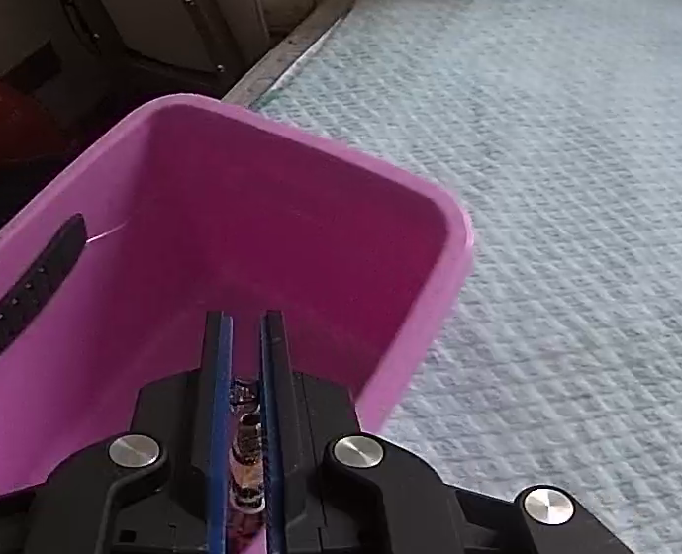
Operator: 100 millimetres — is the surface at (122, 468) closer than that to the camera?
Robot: yes
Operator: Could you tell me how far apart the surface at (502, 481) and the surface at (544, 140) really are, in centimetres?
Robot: 35.1 centimetres
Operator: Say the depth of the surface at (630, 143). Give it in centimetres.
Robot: 59.1 centimetres
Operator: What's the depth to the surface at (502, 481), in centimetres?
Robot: 42.5 centimetres
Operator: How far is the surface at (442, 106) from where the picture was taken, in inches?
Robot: 25.3 inches
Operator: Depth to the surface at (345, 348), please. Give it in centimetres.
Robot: 48.6 centimetres
